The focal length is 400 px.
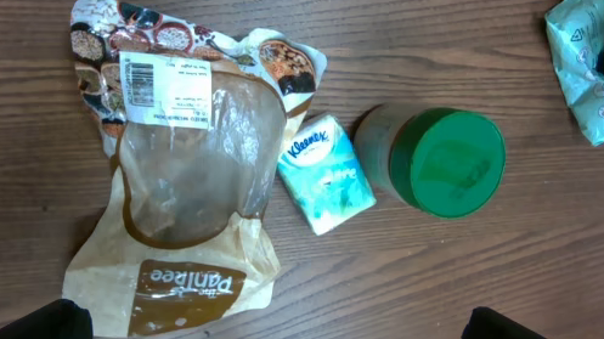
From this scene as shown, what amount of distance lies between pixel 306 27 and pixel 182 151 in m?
0.125

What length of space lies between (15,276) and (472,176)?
1.022 feet

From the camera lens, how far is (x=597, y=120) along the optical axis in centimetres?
34.9

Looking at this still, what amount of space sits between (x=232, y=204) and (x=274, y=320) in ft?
0.428

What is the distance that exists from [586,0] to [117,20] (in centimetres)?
34.9

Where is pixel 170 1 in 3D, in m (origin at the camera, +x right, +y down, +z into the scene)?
(-0.085, -0.108, 0.253)

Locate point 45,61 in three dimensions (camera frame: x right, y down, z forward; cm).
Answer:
(-16.1, -6.8, 23.8)

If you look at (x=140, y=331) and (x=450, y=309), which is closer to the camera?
(x=140, y=331)

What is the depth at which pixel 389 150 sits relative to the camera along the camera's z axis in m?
0.253

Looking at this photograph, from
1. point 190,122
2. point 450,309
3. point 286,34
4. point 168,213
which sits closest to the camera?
point 190,122

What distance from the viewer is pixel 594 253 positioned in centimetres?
41.3

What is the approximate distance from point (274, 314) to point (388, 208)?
0.423 ft

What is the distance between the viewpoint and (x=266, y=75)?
0.241 meters

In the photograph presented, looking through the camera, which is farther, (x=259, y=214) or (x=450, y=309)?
(x=450, y=309)

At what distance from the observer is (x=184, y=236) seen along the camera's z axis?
24.5cm

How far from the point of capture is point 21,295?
26.1 cm

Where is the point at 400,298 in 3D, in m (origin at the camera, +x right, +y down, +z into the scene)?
(0.088, 0.116, 0.355)

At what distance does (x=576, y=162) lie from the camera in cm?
38.0

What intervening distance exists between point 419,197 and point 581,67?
0.210 m

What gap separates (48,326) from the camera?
0.078 metres

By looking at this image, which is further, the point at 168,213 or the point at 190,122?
the point at 168,213

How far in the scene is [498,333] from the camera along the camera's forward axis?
0.084m

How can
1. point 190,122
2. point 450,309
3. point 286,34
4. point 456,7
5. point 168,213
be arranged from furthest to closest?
point 450,309 → point 456,7 → point 286,34 → point 168,213 → point 190,122
